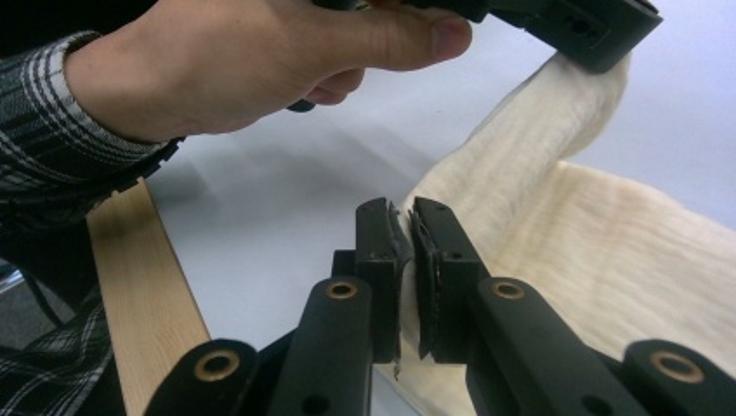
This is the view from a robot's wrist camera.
(1) Camera-to-cloth @ column 556, row 208 range? Use a full sentence.
Solution: From the lens, the cloth @ column 556, row 208 is about 0.191 metres away.
(2) I'd like to know the distance between point column 497, row 267 and the cloth @ column 556, row 208. Use a full sentence.
Solution: The direct distance between point column 497, row 267 and the cloth @ column 556, row 208 works out to 0.048 metres.
(3) Which has more distance from the camera: point column 497, row 267 or point column 148, row 75? Use a full sentence.
Solution: Out of point column 148, row 75 and point column 497, row 267, the one further from the camera is point column 497, row 267.
(4) Now find how far point column 148, row 75 is from point column 164, row 174. Use a full sentence.
Solution: The actual distance between point column 164, row 174 and point column 148, row 75 is close to 0.129 metres.
(5) What's the length of the vector from point column 26, row 198 to point column 686, row 170? Use a full sentence.
Solution: Point column 26, row 198 and point column 686, row 170 sit about 0.332 metres from each other.
(6) Which is farther away in this picture, point column 686, row 170 or point column 164, row 174? Use a full sentence.
Solution: Of point column 686, row 170 and point column 164, row 174, the one with the larger depth is point column 164, row 174.
